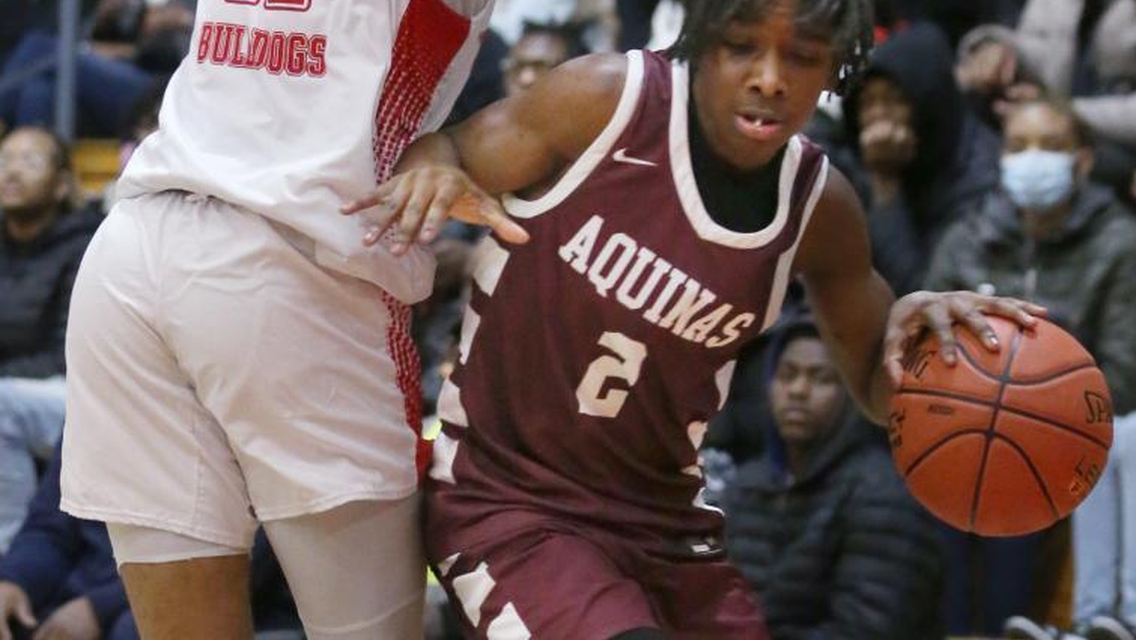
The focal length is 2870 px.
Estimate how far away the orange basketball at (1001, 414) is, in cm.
376.8
